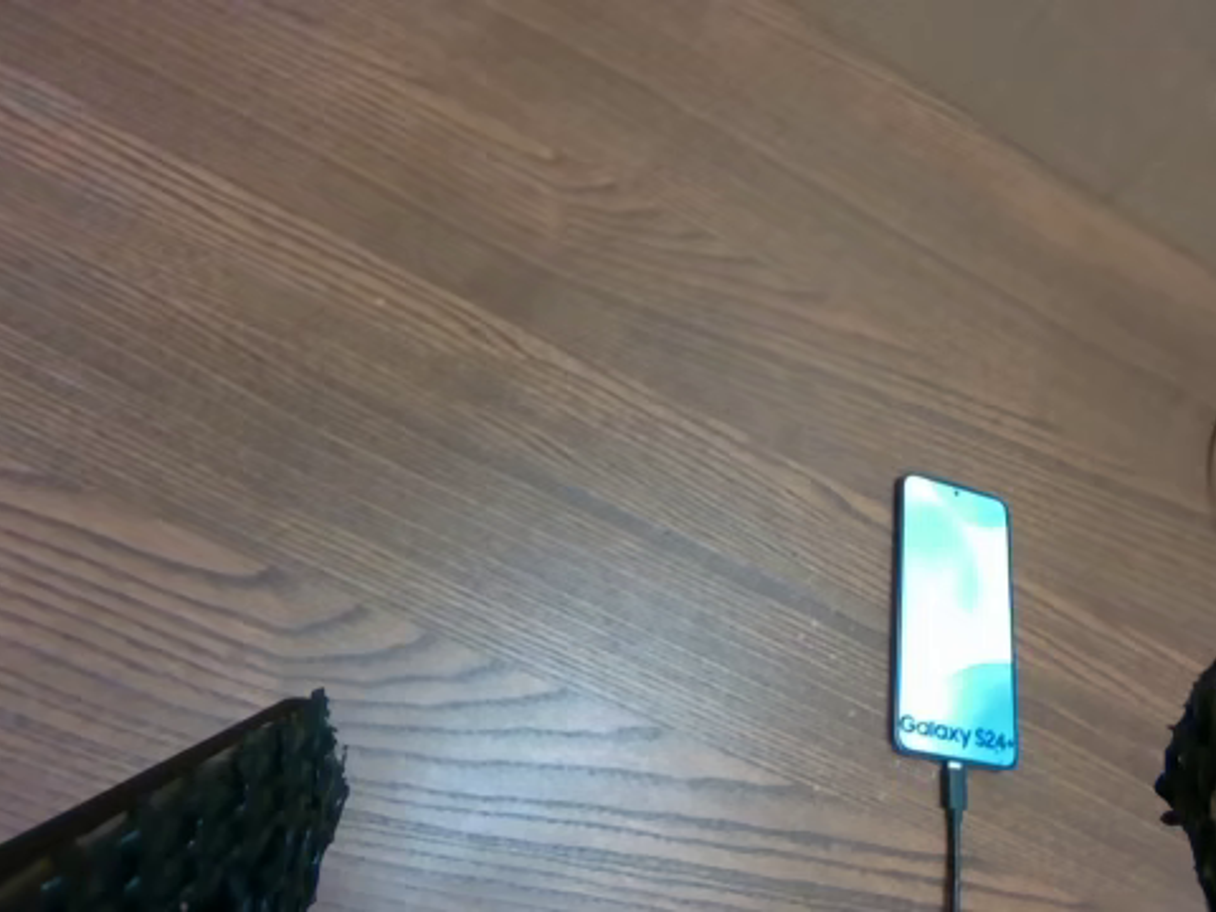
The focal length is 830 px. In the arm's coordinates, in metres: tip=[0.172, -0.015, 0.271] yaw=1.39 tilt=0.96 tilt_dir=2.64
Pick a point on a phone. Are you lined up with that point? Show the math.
Phone: pixel (951, 558)
Where the gripper would land if lowered vertically: (441, 807)
Error right in the image ~ 0.257 m
Error up in the image ~ 0.136 m
Image right, in the arm's axes = (cos(yaw), sin(yaw)) = (cos(1.39), sin(1.39)) = (0.180, 0.984)
Image up, in the arm's axes = (-sin(yaw), cos(yaw)) = (-0.984, 0.180)
Move = error right * image right + error up * image up = 0.257 * (0.180, 0.984) + 0.136 * (-0.984, 0.180) = (-0.088, 0.277) m
New position = tip + move = (0.172, -0.015) + (-0.088, 0.277) = (0.084, 0.262) m
Distance to move = sqrt((-0.088)**2 + 0.277**2) = 0.291 m
Lined up (within 0.02 m)? 0.291 >= 0.02, so no
